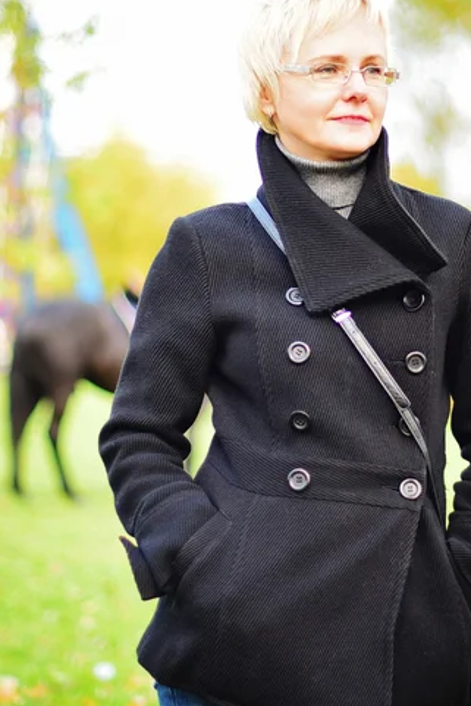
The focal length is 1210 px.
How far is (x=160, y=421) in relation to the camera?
85.0 inches

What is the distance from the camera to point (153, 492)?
2087 millimetres

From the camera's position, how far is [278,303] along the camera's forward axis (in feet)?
6.94

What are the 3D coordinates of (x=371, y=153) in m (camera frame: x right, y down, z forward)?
(0.25, -0.36, 2.20)

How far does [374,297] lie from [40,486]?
10236mm

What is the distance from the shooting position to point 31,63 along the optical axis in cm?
877

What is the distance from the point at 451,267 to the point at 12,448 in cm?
939

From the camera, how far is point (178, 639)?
2038 millimetres

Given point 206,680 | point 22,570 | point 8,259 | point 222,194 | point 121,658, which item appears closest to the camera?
point 206,680

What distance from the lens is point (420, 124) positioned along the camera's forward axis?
34.4 ft

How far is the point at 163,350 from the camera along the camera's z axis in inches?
84.8

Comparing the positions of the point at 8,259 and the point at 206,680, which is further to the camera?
the point at 8,259

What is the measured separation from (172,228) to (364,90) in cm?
42

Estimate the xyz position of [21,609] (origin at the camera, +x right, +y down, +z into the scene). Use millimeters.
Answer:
(-1179, 1413, 6605)

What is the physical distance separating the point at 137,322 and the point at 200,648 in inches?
23.9

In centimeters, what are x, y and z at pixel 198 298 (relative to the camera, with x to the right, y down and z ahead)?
(-7, -10, 214)

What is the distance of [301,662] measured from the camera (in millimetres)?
1984

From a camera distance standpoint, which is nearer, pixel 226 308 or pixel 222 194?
pixel 226 308

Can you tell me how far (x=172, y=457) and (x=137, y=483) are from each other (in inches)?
3.4

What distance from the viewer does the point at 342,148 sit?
2.13m

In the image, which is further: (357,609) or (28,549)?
(28,549)

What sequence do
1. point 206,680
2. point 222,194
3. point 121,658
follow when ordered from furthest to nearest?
1. point 222,194
2. point 121,658
3. point 206,680

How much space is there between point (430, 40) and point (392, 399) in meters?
8.63
